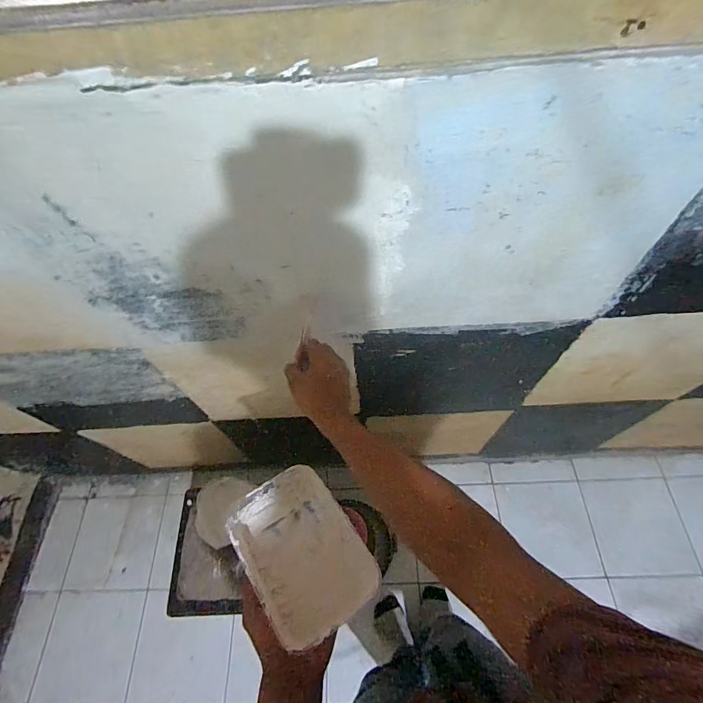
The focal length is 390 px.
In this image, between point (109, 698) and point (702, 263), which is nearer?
point (702, 263)

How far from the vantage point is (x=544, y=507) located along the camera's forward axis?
1.362m

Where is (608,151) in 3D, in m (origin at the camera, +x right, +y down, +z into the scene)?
(0.257, -0.200, 0.391)

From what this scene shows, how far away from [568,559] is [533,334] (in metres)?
1.007

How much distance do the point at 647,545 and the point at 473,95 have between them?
5.163ft

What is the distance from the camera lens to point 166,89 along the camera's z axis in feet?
1.102

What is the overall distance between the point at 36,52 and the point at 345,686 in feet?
4.833

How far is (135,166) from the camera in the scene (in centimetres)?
39.4

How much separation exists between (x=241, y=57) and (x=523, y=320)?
0.541m

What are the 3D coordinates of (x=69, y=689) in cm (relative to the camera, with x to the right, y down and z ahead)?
(-79.2, 95.2, 110.1)

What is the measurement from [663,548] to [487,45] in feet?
5.350

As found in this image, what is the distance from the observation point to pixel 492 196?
43.7 centimetres

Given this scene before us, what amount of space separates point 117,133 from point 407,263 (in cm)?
34.5

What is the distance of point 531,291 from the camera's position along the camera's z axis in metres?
0.586

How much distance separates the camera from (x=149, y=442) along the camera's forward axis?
1241mm

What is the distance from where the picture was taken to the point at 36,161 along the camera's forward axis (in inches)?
15.31

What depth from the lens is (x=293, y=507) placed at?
1.612ft

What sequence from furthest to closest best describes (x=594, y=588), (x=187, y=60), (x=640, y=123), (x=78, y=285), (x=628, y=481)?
(x=628, y=481), (x=594, y=588), (x=78, y=285), (x=640, y=123), (x=187, y=60)

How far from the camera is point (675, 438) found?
1.405m

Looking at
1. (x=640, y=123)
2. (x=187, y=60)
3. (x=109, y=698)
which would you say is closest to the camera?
(x=187, y=60)

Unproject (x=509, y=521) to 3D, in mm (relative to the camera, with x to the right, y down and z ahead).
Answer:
(546, 589, 1356)

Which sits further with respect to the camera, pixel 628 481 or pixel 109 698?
pixel 628 481

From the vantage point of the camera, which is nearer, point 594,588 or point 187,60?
point 187,60
